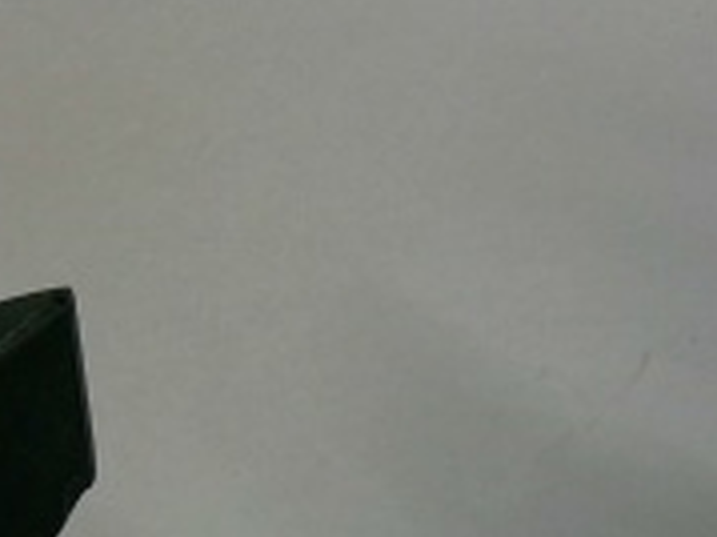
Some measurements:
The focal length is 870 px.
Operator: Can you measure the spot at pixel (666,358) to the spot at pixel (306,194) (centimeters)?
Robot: roughly 8.4 centimeters
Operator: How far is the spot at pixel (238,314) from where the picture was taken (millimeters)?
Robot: roughly 176 millimeters
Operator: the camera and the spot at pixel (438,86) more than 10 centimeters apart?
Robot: yes
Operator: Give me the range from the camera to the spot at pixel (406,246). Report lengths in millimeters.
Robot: roughly 174 millimeters
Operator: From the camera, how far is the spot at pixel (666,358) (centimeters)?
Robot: roughly 14.6 centimeters
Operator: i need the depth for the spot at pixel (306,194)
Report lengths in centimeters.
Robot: roughly 19.0 centimeters
